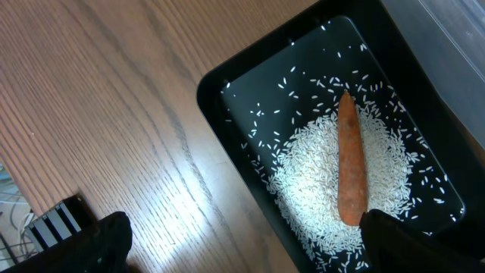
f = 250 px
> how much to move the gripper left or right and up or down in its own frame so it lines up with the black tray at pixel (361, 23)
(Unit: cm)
It's 11.6 cm to the right and 6.6 cm up in the gripper's frame.
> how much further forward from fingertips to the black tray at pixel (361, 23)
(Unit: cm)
Roughly 19.6 cm ahead of the tips.
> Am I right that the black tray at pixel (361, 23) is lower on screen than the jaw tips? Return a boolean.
False.
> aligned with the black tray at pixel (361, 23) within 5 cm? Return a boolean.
false
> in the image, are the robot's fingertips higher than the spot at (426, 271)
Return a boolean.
True.
